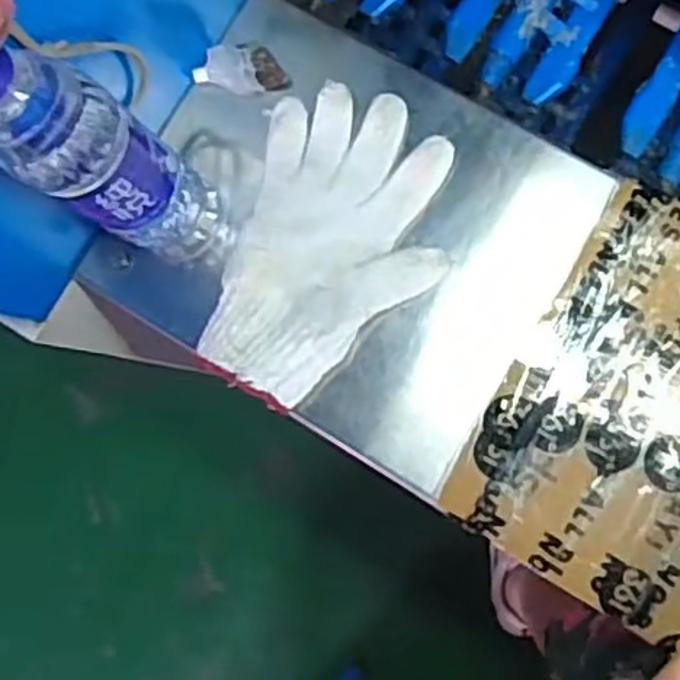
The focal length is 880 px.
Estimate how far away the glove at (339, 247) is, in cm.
56.2
